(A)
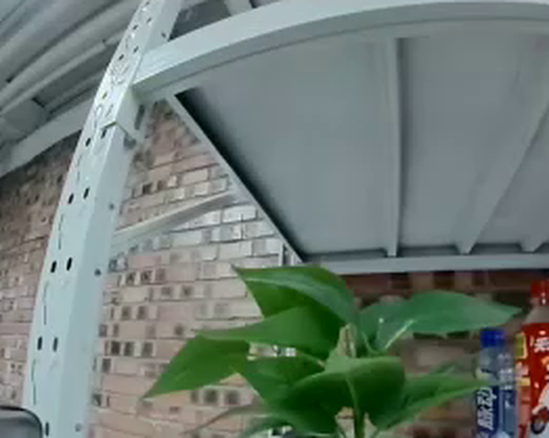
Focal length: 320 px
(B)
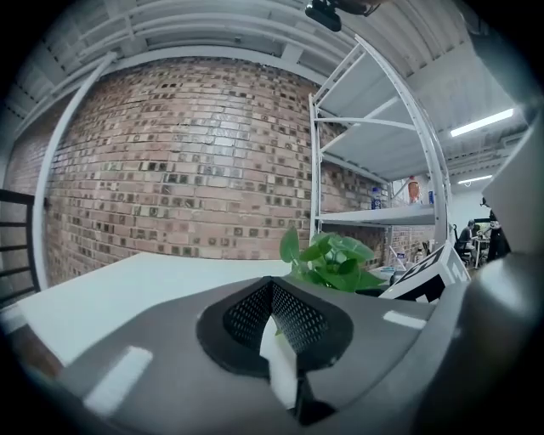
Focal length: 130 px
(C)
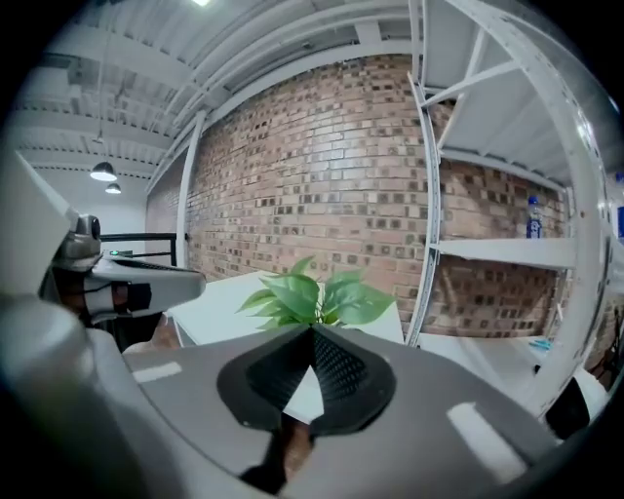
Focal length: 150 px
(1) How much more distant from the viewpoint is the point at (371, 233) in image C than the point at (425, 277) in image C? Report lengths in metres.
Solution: I'd say 0.134 m.
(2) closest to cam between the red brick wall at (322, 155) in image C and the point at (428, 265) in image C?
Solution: I'd say the point at (428, 265) in image C.
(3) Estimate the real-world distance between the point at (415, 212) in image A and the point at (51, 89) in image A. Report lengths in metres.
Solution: Straight line: 2.479 m.
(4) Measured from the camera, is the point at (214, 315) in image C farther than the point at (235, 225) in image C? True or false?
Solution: False
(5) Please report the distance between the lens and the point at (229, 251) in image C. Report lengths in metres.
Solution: The camera is 1.096 m from the point at (229, 251) in image C.
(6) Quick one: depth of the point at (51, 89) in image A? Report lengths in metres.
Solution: 1.981 m.
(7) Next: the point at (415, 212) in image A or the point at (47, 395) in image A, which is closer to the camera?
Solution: Pretty sure it's the point at (47, 395) in image A.
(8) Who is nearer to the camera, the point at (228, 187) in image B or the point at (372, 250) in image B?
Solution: The point at (228, 187) in image B, I think.
